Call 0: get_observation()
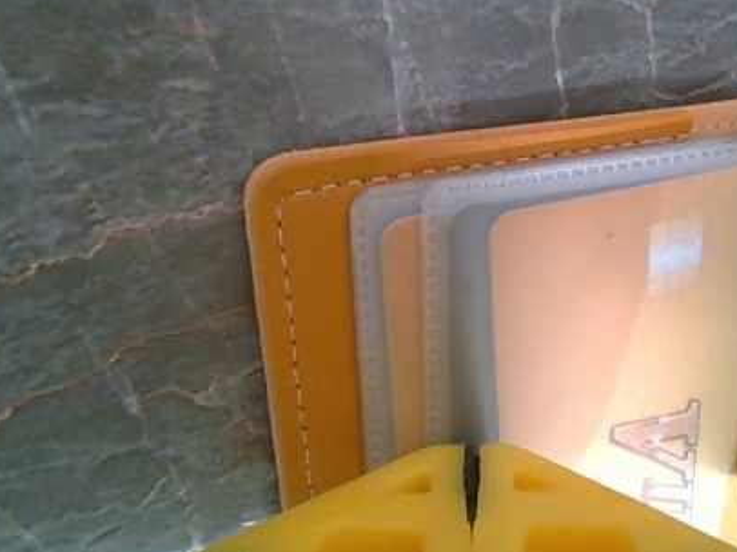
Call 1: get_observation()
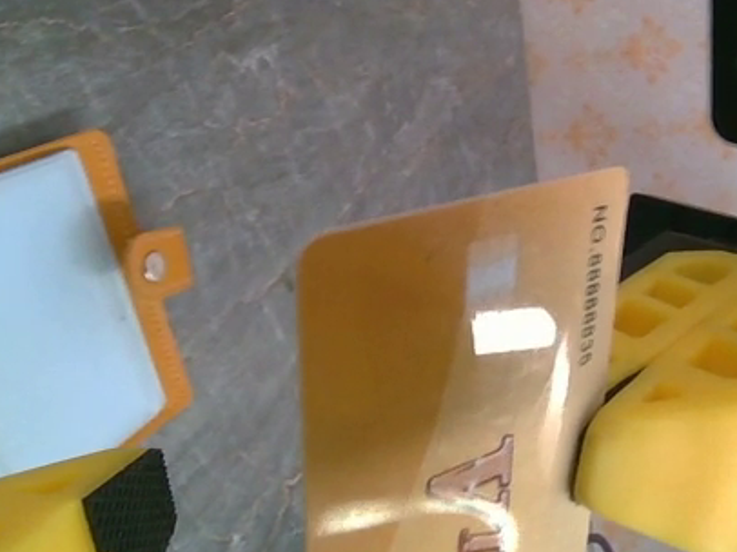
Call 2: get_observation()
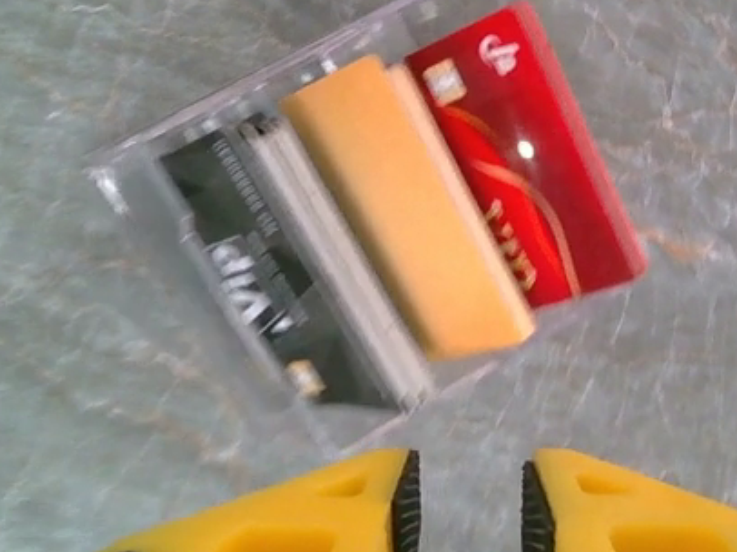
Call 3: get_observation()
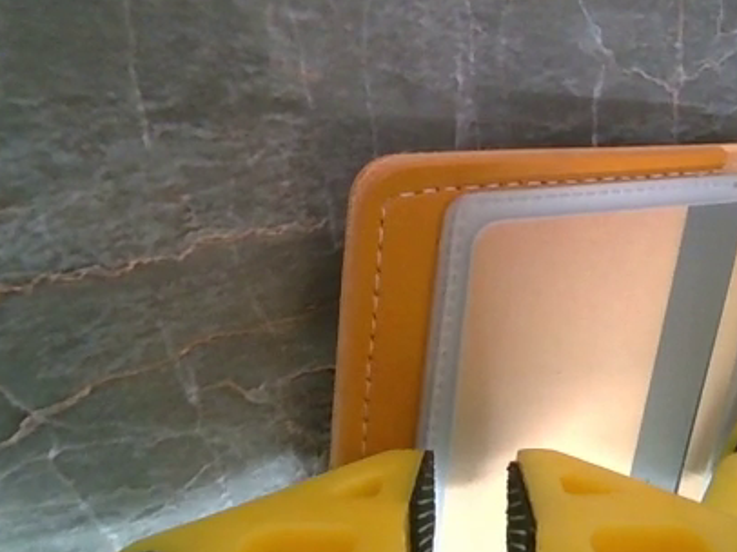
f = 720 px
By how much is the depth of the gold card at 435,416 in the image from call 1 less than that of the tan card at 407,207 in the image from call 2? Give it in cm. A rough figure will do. 11 cm.
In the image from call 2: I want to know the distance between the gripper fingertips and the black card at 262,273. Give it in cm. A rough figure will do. Around 12 cm.
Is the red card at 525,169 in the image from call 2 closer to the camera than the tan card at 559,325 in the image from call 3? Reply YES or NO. NO.
